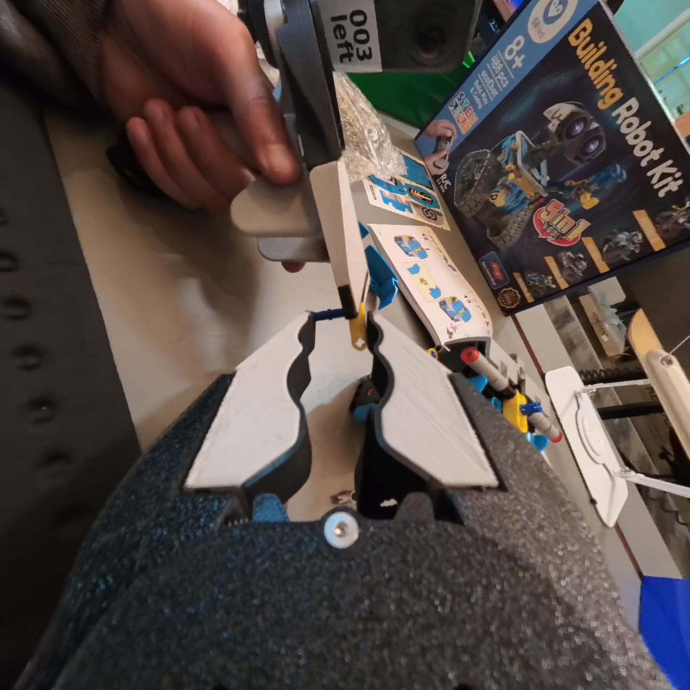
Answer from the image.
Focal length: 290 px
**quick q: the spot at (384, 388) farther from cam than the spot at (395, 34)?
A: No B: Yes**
A

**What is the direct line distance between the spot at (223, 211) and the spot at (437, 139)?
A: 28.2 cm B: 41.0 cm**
B

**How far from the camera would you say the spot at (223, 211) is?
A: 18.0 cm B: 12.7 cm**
A

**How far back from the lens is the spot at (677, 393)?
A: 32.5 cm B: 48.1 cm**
A

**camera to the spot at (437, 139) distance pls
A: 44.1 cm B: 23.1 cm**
A

